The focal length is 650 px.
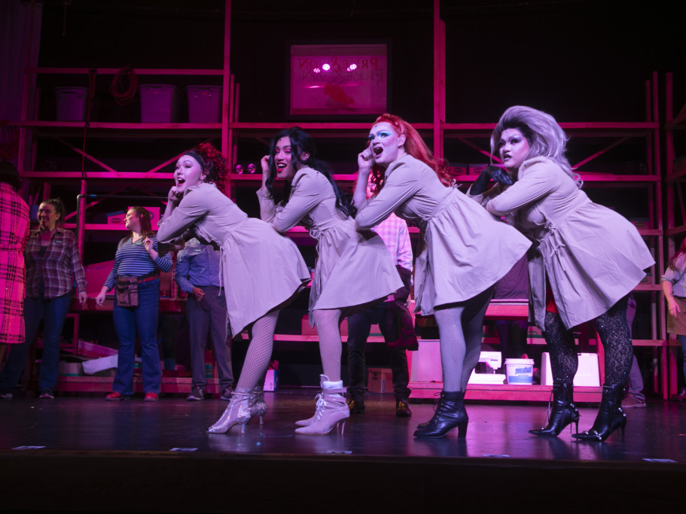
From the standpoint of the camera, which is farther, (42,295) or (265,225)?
(42,295)

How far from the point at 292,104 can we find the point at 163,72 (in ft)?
4.05

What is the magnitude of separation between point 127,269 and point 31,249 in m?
0.71

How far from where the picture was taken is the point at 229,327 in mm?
2757

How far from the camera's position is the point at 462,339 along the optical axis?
236 cm

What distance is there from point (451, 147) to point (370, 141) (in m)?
4.14

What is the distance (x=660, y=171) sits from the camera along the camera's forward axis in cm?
615

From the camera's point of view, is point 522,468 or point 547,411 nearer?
point 522,468

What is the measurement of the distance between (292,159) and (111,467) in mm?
1443

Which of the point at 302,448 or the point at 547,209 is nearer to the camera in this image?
the point at 302,448

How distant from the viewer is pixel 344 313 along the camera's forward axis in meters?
2.60

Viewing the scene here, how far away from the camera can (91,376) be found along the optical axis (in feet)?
16.2

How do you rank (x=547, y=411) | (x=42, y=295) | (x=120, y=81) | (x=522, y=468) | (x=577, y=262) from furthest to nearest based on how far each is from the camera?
(x=120, y=81)
(x=42, y=295)
(x=547, y=411)
(x=577, y=262)
(x=522, y=468)

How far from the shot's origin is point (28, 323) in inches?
182

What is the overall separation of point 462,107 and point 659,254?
2.35 m

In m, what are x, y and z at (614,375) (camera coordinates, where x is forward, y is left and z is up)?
(2.30, -0.97, -0.42)

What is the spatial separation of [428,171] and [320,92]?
415cm

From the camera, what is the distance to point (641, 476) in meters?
1.69

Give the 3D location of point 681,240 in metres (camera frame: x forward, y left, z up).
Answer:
(6.10, -3.20, 0.16)

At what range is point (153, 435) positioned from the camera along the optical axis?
232cm

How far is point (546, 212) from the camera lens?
2.45 metres

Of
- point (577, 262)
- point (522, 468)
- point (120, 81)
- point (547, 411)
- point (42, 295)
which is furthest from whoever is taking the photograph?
point (120, 81)

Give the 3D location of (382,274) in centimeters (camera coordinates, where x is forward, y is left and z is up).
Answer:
(258, -16, -7)
